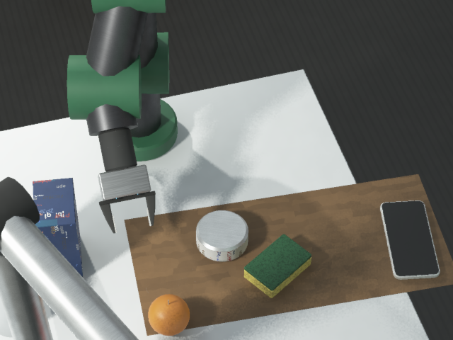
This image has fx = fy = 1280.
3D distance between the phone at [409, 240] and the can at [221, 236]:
0.31 metres
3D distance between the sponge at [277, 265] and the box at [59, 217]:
0.36 metres
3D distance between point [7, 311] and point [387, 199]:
0.76 metres
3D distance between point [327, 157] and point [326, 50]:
1.10 metres
